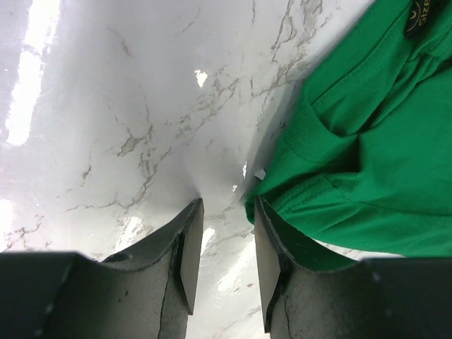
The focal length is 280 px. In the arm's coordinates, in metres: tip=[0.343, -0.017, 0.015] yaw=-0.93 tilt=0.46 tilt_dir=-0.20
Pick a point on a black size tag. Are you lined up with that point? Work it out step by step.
Black size tag: pixel (419, 10)
Where the gripper would land: (222, 198)
Error right in the picture ~ 0.093 m
Error up in the picture ~ 0.090 m
Picture right, in the arm's axes = (cos(yaw), sin(yaw)) = (cos(-0.93), sin(-0.93)) = (0.598, -0.802)
Picture up, in the arm's axes = (-sin(yaw), cos(yaw)) = (0.802, 0.598)
Move = error right * picture right + error up * picture up = 0.093 * (0.598, -0.802) + 0.090 * (0.802, 0.598) = (0.128, -0.021) m
Target = tip + move = (0.343, -0.017) + (0.128, -0.021) = (0.471, -0.038) m
Length of the move = sqrt(0.128**2 + (-0.021)**2) = 0.130 m
Lined up (within 0.02 m)? 0.130 >= 0.02, so no
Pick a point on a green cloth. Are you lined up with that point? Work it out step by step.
Green cloth: pixel (358, 176)
Where the gripper would land: (222, 198)
Error right in the picture ~ 0.077 m
Error up in the picture ~ 0.006 m
Picture right, in the arm's axes = (cos(yaw), sin(yaw)) = (cos(-0.93), sin(-0.93)) = (0.598, -0.802)
Picture up, in the arm's axes = (-sin(yaw), cos(yaw)) = (0.802, 0.598)
Move = error right * picture right + error up * picture up = 0.077 * (0.598, -0.802) + 0.006 * (0.802, 0.598) = (0.051, -0.058) m
Target = tip + move = (0.343, -0.017) + (0.051, -0.058) = (0.394, -0.075) m
Length of the move = sqrt(0.051**2 + (-0.058)**2) = 0.077 m
Lined up (within 0.02 m)? 0.077 >= 0.02, so no
